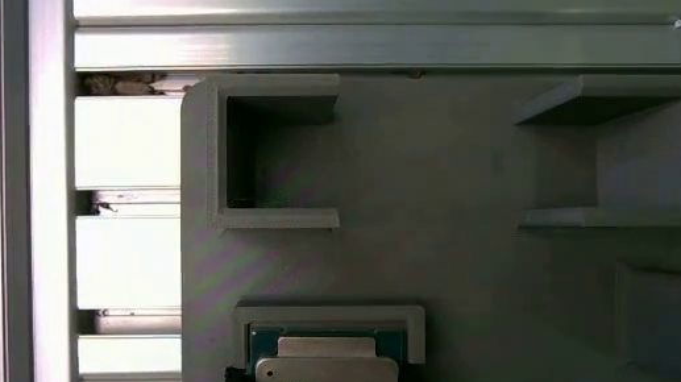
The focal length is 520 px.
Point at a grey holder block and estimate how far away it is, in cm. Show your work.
Location: (245, 107)
Opposite edges: (260, 75), (262, 228)
Apparent span = sqrt((262 - 260)^2 + (228 - 75)^2) = 153 px
Real span ≈ 3.8 cm
Distance = focal length * real span / apparent span = 520 * 3.8 / 153 = 12.9 cm
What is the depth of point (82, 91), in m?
0.176
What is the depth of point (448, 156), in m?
0.168
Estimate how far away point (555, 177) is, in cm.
16.8
